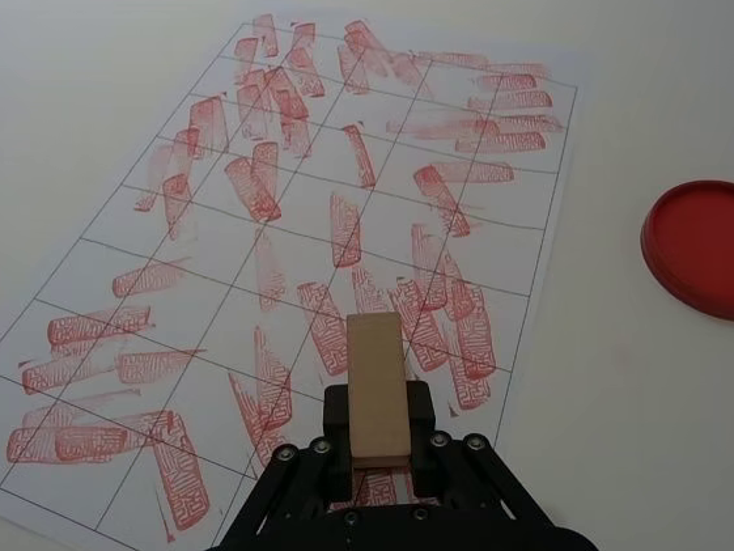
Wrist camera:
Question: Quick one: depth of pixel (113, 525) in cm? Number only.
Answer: 17.6

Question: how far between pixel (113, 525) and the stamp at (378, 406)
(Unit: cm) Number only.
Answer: 10.2

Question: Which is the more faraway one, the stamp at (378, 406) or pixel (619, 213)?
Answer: pixel (619, 213)

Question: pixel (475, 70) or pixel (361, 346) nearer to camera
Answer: pixel (361, 346)

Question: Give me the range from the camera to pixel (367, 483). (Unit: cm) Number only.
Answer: 17.4

